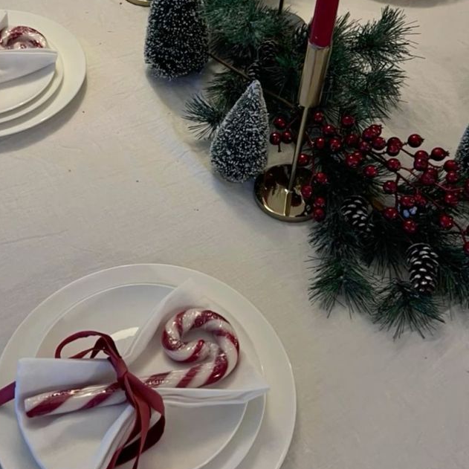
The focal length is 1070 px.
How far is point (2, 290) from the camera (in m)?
1.074
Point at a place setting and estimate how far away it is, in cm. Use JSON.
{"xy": [143, 405], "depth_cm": 90.3}
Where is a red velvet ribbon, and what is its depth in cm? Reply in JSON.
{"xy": [120, 455], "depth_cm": 90.6}
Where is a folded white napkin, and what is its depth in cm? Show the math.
Location: (104, 423)
Opposite edges: (26, 443), (241, 343)
Apparent size = √((241 - 26)² + (443 - 343)²) = 237 px
True size ≈ 20.3 cm
Distance from the camera = focal length · true size / apparent size = 1070 · 20.3 / 237 = 91.6 cm
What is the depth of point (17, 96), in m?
1.250
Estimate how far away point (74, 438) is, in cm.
90.2
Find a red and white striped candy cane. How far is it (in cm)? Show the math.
Location: (175, 348)
Opposite edges: (28, 416), (236, 336)
Apparent size = √((236 - 28)² + (416 - 336)²) = 223 px
True size ≈ 20.0 cm
Distance from the camera = focal length · true size / apparent size = 1070 · 20.0 / 223 = 96.0 cm
